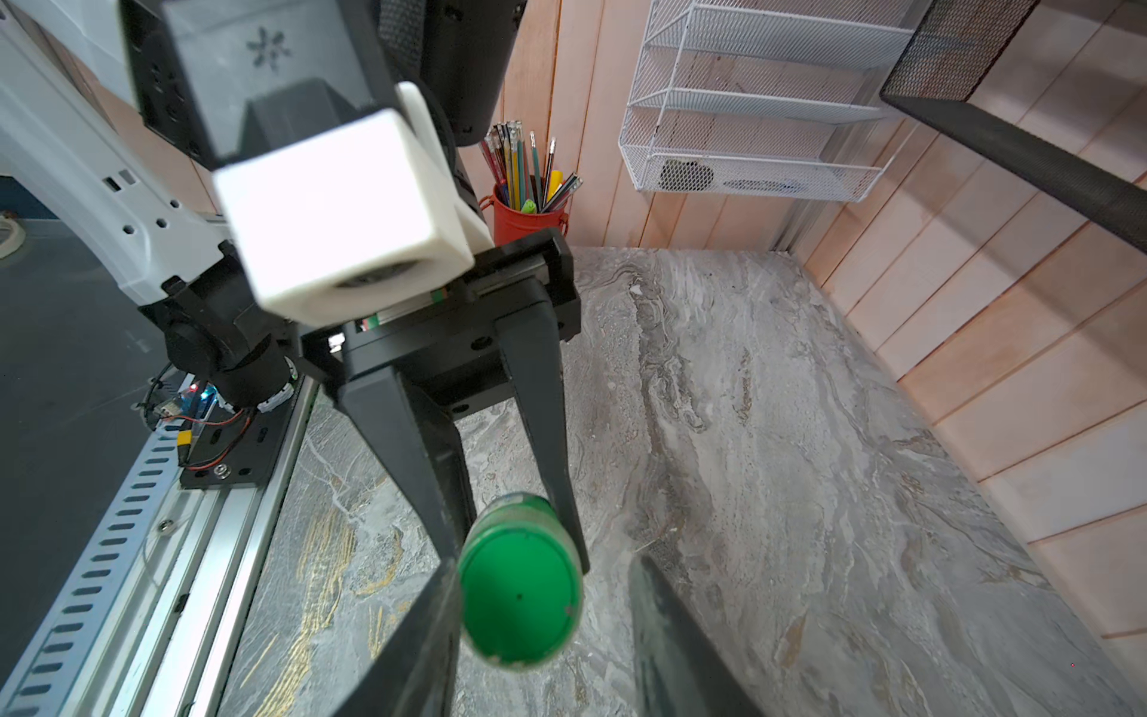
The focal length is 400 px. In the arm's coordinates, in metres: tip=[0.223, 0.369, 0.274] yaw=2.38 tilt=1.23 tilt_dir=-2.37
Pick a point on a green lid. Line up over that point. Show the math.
Green lid: at (519, 598)
Spot straight below the gripper: (553, 582)
Gap right in the image ≈ -0.009 m
Gap up in the image ≈ -0.003 m
Image right, in the arm's axes = (cos(yaw), sin(yaw)) = (cos(2.38), sin(2.38)) = (-0.724, 0.690)
Image up, in the arm's axes = (-sin(yaw), cos(yaw)) = (-0.690, -0.724)
Move = gap right × image right + gap up × image up = -0.009 × (-0.724, 0.690) + (-0.003) × (-0.690, -0.724) = (0.009, -0.004) m
Goal = tip + move = (0.223, 0.369) + (0.009, -0.004) = (0.232, 0.365) m
Distance to move = √(0.009² + (-0.004)²) = 0.010 m
Lined up already (within 0.02 m)? 0.010 < 0.02, so yes
